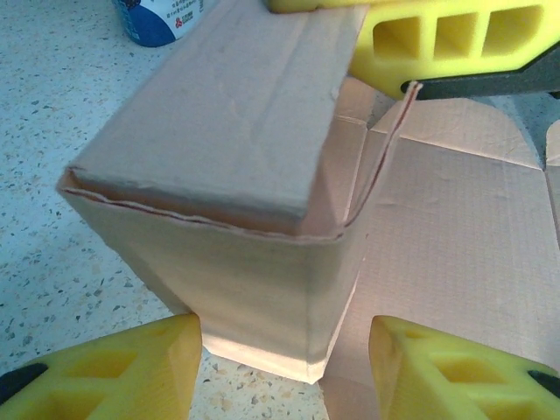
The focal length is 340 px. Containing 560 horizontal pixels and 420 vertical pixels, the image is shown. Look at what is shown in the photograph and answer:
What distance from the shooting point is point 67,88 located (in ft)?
0.717

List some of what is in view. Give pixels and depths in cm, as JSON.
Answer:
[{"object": "flat unfolded panel", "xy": [464, 237], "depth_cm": 16.4}]

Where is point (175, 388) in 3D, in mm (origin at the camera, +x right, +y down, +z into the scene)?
(-23, 40, 75)

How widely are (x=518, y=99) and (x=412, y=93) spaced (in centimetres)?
19.9

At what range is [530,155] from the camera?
0.195 m

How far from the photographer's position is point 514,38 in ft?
0.235

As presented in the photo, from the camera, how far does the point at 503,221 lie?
0.169 metres

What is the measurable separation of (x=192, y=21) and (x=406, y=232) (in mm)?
218

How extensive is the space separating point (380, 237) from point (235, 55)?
0.398 ft

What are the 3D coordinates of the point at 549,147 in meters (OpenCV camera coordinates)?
(0.157, -0.036, 0.197)

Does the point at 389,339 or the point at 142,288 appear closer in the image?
the point at 389,339

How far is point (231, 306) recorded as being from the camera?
77 mm

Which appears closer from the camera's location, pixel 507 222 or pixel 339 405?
pixel 339 405

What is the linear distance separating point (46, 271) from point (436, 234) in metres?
0.179

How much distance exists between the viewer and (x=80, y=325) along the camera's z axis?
0.135 meters

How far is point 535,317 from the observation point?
0.142 meters

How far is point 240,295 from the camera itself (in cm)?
6.9

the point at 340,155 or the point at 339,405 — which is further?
the point at 340,155
